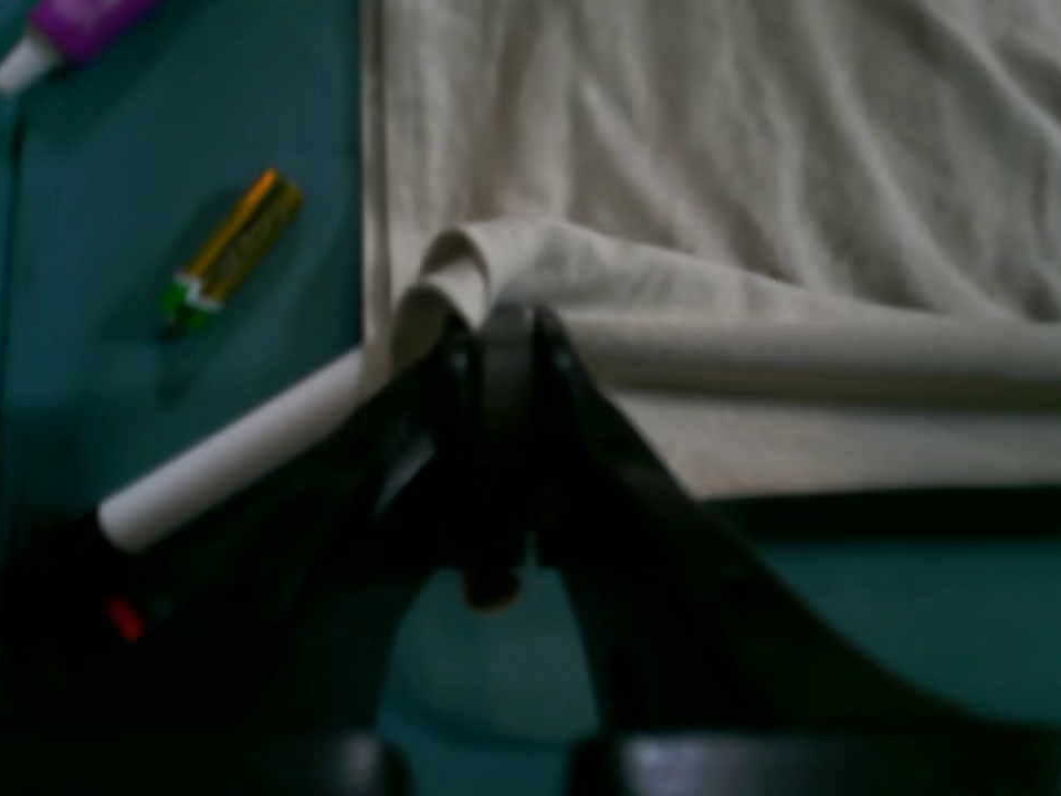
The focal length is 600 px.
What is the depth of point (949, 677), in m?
0.194
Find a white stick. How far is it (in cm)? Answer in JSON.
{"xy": [224, 464], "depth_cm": 16.3}
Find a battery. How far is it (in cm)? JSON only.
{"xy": [232, 250], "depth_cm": 16.7}
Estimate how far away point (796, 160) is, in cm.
19.5
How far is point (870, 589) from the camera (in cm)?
19.3
